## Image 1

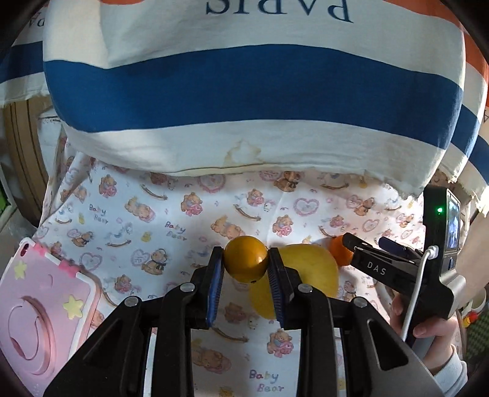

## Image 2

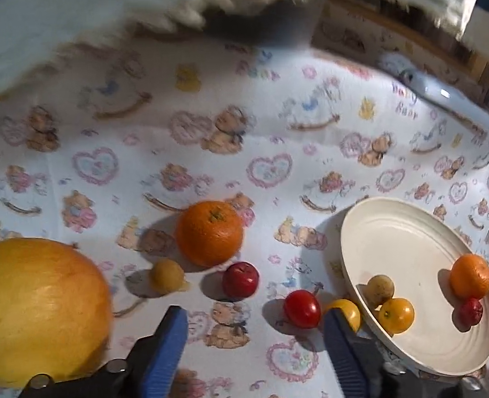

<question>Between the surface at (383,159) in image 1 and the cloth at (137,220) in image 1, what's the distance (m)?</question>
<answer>0.304 metres</answer>
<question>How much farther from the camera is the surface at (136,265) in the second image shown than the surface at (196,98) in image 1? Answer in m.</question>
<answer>0.068 metres</answer>
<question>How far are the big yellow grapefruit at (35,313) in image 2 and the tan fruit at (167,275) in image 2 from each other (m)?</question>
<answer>0.098 metres</answer>
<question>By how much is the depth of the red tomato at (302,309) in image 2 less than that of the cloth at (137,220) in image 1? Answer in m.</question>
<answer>0.068 metres</answer>
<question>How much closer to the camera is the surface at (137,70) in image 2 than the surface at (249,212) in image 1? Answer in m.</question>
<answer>0.108 metres</answer>
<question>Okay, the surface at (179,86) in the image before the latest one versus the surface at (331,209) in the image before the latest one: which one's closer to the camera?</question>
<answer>the surface at (179,86) in the image before the latest one</answer>
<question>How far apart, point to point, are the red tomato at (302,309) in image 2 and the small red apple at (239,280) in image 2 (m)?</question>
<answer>0.047 metres</answer>
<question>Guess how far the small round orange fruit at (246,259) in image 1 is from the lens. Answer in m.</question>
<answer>0.105 metres</answer>
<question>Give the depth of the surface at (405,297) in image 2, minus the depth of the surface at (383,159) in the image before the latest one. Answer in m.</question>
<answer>0.080 metres</answer>
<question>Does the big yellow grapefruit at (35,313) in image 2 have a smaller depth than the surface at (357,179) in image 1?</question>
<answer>yes</answer>
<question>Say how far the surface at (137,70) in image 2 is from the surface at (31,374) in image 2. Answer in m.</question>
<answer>0.167 metres</answer>
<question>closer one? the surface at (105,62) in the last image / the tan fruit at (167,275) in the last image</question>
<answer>the surface at (105,62) in the last image</answer>
